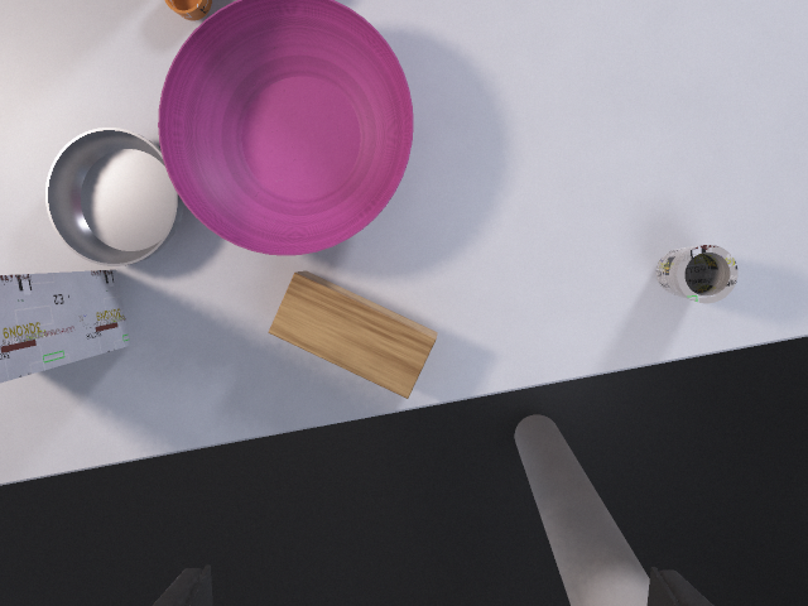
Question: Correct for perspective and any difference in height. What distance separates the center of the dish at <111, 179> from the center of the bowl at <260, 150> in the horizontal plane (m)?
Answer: 0.14

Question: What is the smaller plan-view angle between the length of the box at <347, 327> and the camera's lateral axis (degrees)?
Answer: 25

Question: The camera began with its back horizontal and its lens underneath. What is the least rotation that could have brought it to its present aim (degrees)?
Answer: 6

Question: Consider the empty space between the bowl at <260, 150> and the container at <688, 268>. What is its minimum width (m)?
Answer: 0.19

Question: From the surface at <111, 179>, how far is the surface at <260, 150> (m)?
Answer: 0.12

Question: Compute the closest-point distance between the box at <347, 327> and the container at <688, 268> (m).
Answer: 0.16

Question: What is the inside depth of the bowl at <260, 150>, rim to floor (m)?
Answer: 0.05

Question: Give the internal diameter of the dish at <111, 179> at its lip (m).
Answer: 0.10

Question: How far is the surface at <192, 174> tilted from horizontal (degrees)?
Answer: 54

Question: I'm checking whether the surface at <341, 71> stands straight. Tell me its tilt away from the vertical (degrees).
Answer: 58

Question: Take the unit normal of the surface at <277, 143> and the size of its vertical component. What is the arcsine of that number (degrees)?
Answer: 90

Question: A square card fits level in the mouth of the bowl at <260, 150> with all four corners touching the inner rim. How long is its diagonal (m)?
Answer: 0.17

